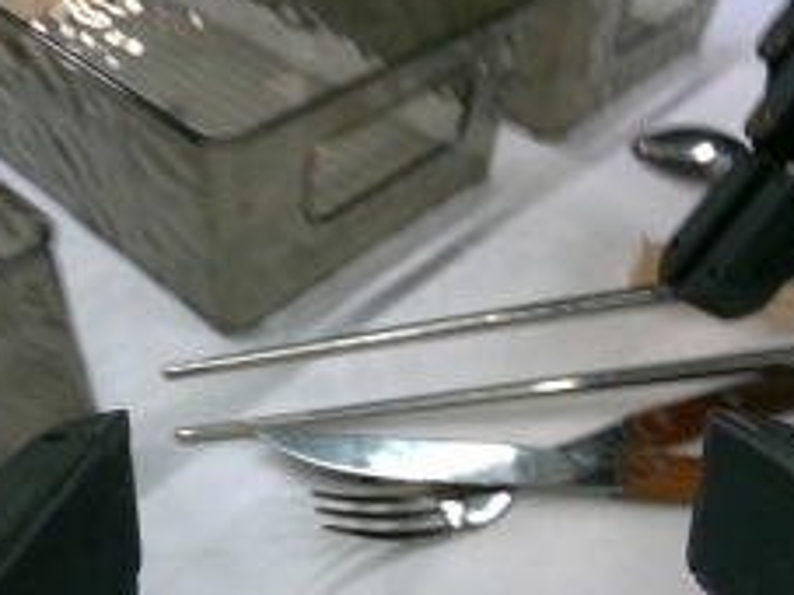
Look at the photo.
Q1. Give me the depth of the fork.
A1. About 21.8 centimetres

Q2. will need to grip the fork, how wide is it
A2. About 1.7 centimetres

Q3. Guess the length of the fork.
A3. About 5.3 centimetres

